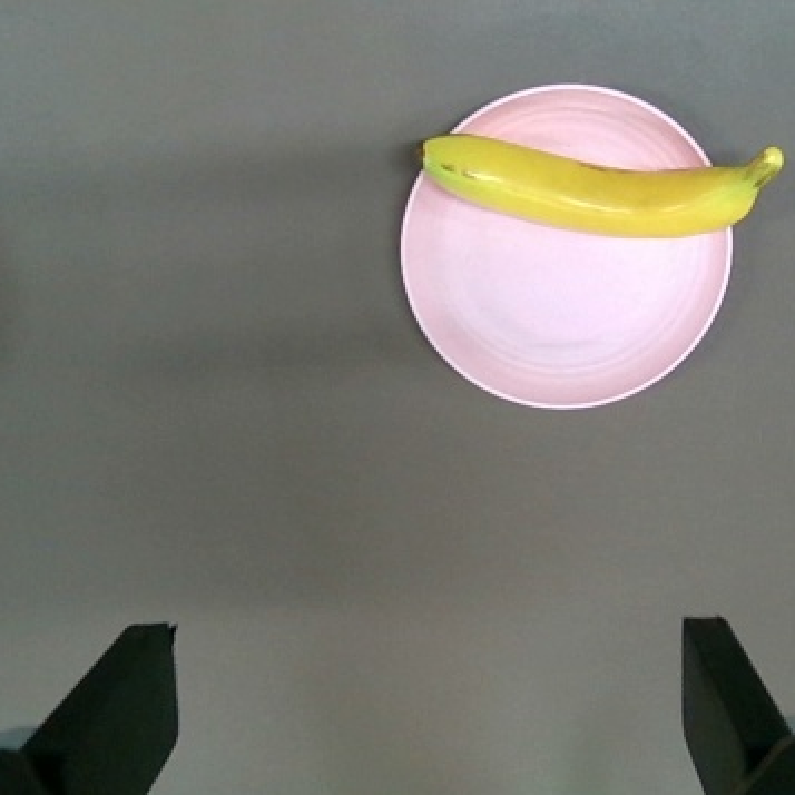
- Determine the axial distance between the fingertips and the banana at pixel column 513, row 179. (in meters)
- It's 0.33 meters.
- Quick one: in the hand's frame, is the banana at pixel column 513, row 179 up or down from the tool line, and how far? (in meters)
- You'd move 0.10 meters up.
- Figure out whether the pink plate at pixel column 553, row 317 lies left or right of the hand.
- Right, judging by the image.
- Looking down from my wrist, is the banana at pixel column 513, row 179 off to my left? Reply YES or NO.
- NO.
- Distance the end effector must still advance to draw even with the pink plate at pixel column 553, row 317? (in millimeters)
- The pink plate at pixel column 553, row 317 is 385 millimeters ahead.
